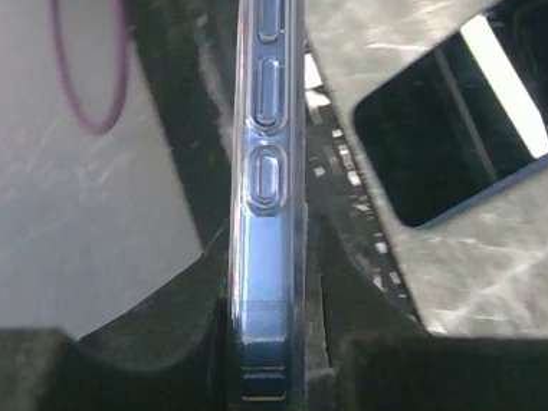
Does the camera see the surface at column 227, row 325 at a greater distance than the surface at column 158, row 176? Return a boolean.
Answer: false
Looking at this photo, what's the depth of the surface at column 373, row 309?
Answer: about 8.7 cm
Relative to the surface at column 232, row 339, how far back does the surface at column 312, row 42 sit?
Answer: about 25.4 cm
